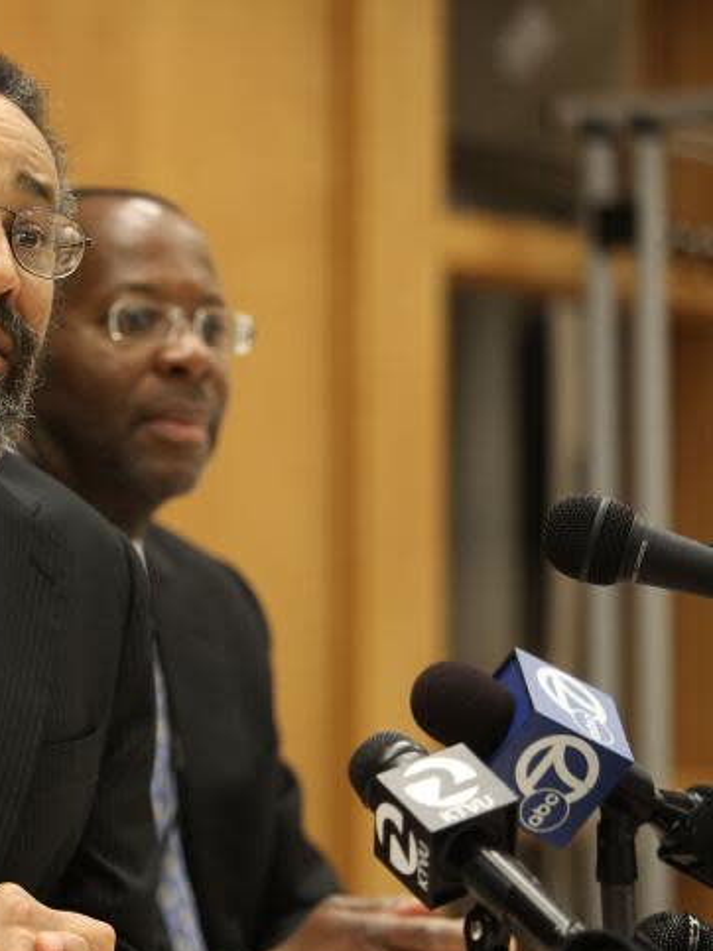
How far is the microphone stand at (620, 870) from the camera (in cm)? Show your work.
Edge pixels: (616, 810), (616, 931)
True span parallel to the image plane ~ 6.7 cm
Span in pixels = 931 - 810 = 121 px
Focal length ~ 7180 px
Depth = focal length * true span / span in pixels = 7180 * 6.7 / 121 = 397.6 cm
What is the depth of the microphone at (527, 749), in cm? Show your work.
Edge pixels: (437, 663), (593, 817)
True span parallel to the image plane ~ 12.2 cm
Span in pixels = sqrt((593 - 437)**2 + (817 - 663)**2) = 219 px
Depth = focal length * true span / span in pixels = 7180 * 12.2 / 219 = 400.0 cm
